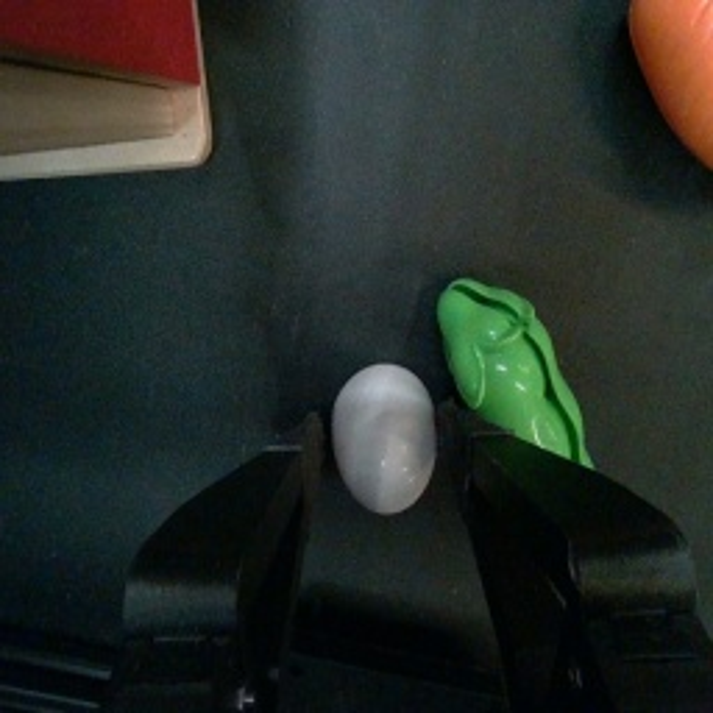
The z-distance from the camera to the green pea pod at (x=519, y=369) is 0.126 metres.
Along the camera's viewing axis, the surface at (x=675, y=380) is 0.154 metres out.
The vector from the green pea pod at (x=519, y=369) to the surface at (x=277, y=196) has a length of 0.082 metres.
The distance of the surface at (x=371, y=561) from the surface at (x=357, y=196) is about 0.109 metres.
The depth of the surface at (x=277, y=196) is 0.134 metres.
In the depth comparison of the surface at (x=633, y=151) and the surface at (x=316, y=667), the closer one is the surface at (x=633, y=151).
The distance separating the surface at (x=26, y=658) and the surface at (x=675, y=380) is roughly 0.275 metres.
Of the surface at (x=357, y=196) and the surface at (x=371, y=561), the one sitting further away is the surface at (x=371, y=561).
